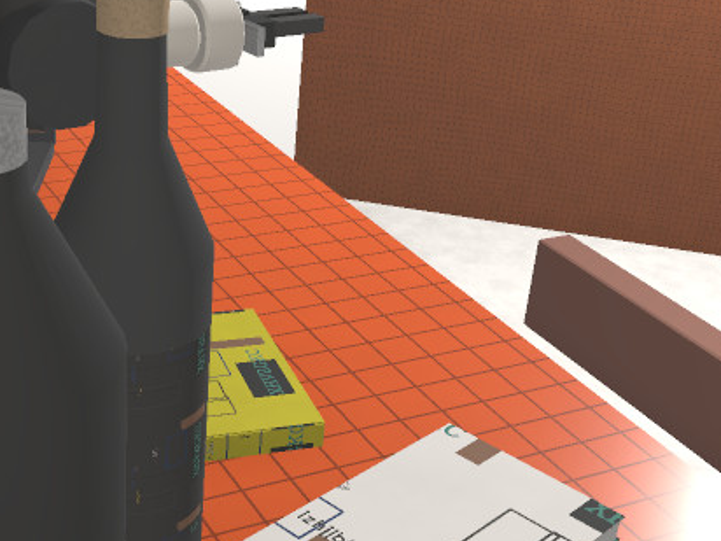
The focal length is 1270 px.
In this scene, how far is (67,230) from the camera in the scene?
54.3cm

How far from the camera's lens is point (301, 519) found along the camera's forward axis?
0.68 m

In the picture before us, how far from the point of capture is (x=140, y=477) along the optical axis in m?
0.58

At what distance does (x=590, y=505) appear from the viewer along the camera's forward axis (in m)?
0.71

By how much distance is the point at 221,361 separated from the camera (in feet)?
2.67

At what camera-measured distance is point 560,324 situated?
2728mm

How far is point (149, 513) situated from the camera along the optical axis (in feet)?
1.94

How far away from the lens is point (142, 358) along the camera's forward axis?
553 millimetres

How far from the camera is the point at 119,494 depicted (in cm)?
40.1
